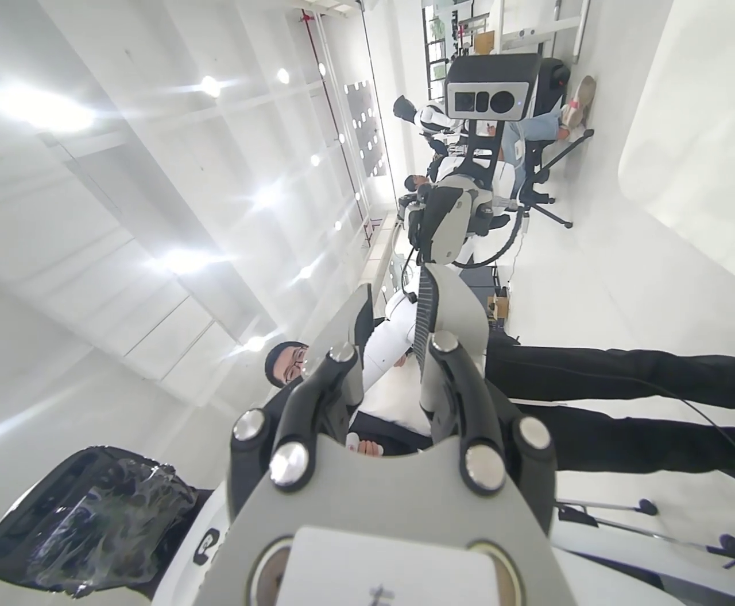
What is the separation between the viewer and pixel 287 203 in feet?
14.676

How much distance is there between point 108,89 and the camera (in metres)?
2.584

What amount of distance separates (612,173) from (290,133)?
185.38 inches

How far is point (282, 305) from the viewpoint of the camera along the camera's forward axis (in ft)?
14.548

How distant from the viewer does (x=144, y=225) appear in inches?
118.25

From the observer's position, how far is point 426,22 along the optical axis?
459.9 cm

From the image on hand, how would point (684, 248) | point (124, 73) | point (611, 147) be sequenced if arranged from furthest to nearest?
point (124, 73), point (611, 147), point (684, 248)

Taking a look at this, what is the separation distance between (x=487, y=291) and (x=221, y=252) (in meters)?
3.890

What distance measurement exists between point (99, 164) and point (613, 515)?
500.1cm

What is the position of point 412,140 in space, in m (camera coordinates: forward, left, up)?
(5.786, -0.523, 3.248)

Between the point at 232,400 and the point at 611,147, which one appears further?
the point at 232,400

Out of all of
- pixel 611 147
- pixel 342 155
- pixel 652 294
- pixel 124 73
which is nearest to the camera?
pixel 652 294

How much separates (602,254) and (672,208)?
1.758 metres

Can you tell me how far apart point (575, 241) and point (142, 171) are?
449.8 centimetres

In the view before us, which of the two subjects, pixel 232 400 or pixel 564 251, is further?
pixel 232 400

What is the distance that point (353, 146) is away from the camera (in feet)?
19.319

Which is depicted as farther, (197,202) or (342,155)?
(342,155)

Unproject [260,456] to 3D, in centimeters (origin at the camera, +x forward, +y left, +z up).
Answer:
(6.3, 3.2, -4.2)

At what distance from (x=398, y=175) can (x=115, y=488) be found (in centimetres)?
673.3

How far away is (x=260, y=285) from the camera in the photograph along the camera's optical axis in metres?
4.072

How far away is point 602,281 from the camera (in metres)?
1.706

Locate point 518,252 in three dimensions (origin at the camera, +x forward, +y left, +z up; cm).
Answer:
(358.1, -181.6, 43.7)

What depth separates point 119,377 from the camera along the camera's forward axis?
2845mm
